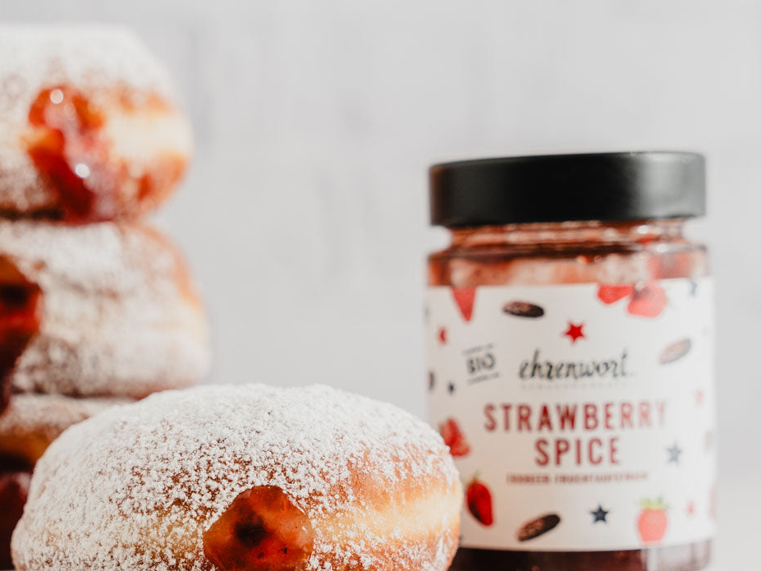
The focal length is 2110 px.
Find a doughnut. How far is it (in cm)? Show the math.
Position in the image: (242, 518)
Opposite edges: (16, 531), (460, 500)
Size in the image = √((460 - 16)² + (531 - 500)²) = 445 px
Physical size ≈ 9.6 cm
Distance = focal length · physical size / size in the image = 2110 · 9.6 / 445 = 45.5 cm
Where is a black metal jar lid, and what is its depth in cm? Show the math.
Position in the image: (567, 186)
Opposite edges: (431, 195), (703, 181)
Size in the image = √((703 - 431)² + (195 - 181)²) = 272 px
Physical size ≈ 6.4 cm
Distance = focal length · physical size / size in the image = 2110 · 6.4 / 272 = 49.6 cm
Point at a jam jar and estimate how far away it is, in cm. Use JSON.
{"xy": [575, 366], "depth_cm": 50.0}
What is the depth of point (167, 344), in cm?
57.6
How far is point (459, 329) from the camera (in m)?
0.516
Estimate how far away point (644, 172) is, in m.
0.496
